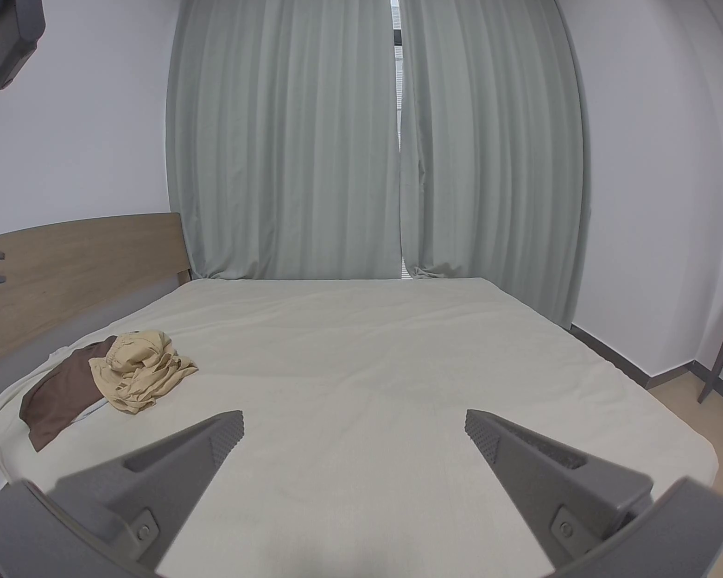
1. distance camera pixel (329, 399)
0.48 m.
2. I'd like to know the distance between pixel (477, 288) and pixel (174, 207).
1.97 m.
3. For this image, determine the depth of pixel (534, 266).
1.39 m.
4. hey which is further back, pixel (286, 414) or pixel (477, 288)
Pixel (477, 288).
